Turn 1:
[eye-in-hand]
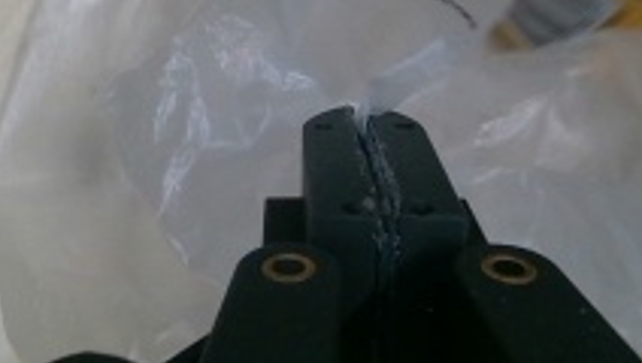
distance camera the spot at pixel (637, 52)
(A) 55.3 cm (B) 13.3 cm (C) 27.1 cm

B

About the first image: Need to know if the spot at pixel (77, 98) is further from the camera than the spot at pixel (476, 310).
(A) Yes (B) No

A

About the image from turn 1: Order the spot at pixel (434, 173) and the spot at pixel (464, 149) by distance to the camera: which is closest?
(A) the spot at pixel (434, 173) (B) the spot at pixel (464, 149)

A

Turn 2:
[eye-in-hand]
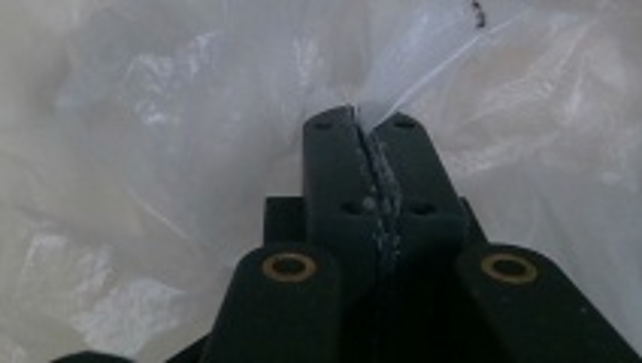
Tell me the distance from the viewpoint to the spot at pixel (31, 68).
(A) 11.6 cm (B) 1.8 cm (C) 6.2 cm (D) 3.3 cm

A

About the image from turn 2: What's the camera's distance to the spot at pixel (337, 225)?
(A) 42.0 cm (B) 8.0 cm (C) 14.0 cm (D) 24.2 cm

B

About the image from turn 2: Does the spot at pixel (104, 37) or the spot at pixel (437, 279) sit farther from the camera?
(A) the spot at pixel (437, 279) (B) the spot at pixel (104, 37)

B

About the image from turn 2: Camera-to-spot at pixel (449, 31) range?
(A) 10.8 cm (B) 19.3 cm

A

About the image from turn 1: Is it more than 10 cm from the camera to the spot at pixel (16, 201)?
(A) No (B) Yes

B

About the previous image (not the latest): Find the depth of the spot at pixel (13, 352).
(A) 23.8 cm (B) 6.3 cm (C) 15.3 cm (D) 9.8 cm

C

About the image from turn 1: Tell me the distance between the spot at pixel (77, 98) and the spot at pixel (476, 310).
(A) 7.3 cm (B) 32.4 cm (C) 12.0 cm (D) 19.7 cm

C

